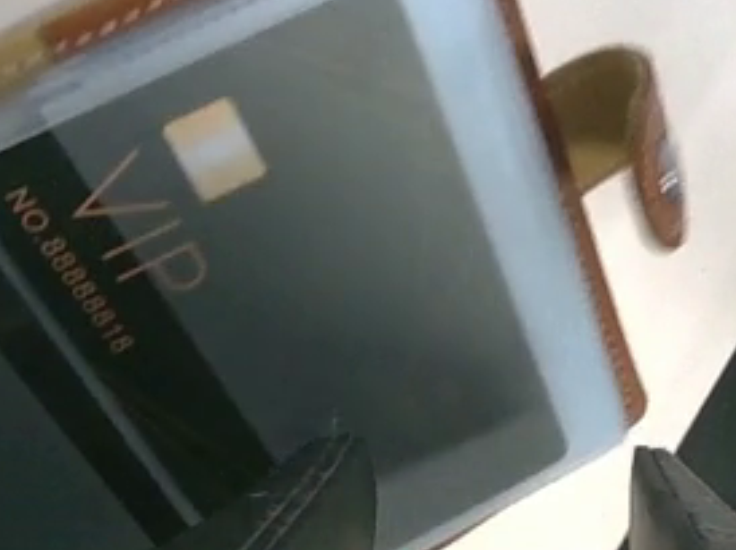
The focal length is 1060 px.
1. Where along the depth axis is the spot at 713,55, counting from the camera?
around 0.267 m
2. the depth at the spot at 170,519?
around 0.148 m
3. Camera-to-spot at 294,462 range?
around 0.130 m
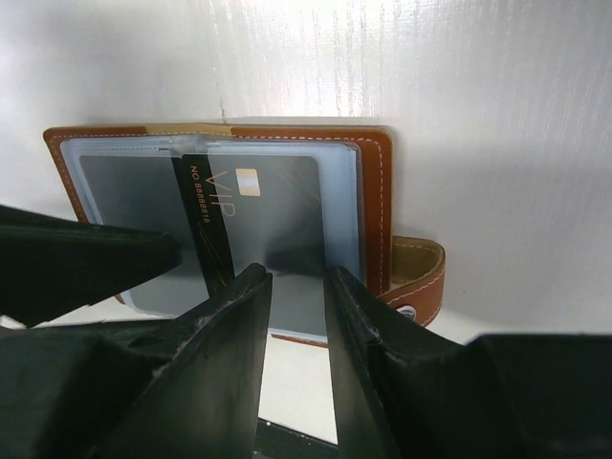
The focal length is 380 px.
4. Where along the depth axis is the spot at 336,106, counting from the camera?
around 0.124 m
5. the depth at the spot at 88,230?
around 0.153 m
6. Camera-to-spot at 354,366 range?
around 0.077 m
